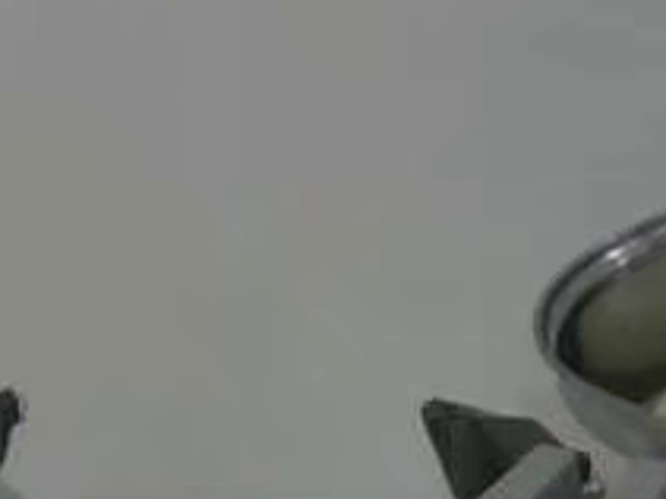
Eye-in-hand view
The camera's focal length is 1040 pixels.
<question>Distance of the surface at column 642, row 7 relative to the surface at column 446, row 124, in cm? No need to be exact.</question>
<answer>14</answer>
<question>How far away from the viewer does the surface at column 427, row 270 sit, in cm? No need to be exact.</question>
<answer>69</answer>
<question>Give me the direct distance from the surface at column 415, row 64 to the surface at column 465, row 206. [cm] No need to be exact.</question>
<answer>10</answer>
<question>What is the distance between the camera and the surface at column 465, row 206, in cm? No need to be exact.</question>
<answer>68</answer>
<question>What's the spatial distance between the surface at column 121, row 64 and the surface at column 484, row 1, in cm? No need to be exact.</question>
<answer>23</answer>
<question>Depth estimate for the surface at column 484, row 1, please. [cm] No need to be exact.</question>
<answer>65</answer>
<question>What depth would a depth sensor at the camera report for the surface at column 642, row 7, in cm? No need to be exact.</question>
<answer>65</answer>
